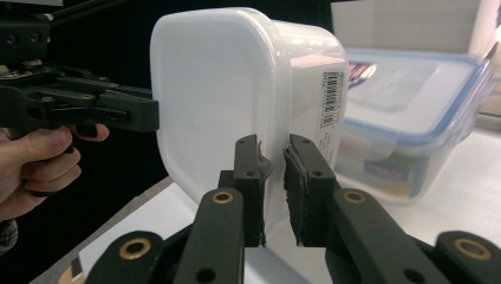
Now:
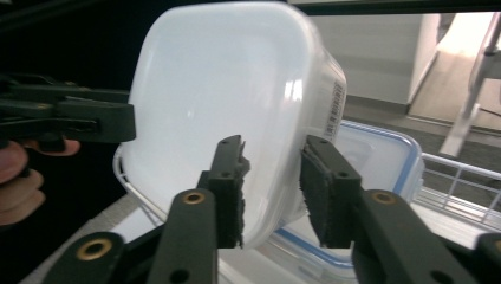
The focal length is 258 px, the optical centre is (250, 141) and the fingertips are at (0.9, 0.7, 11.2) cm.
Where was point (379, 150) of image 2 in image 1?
[440, 75]
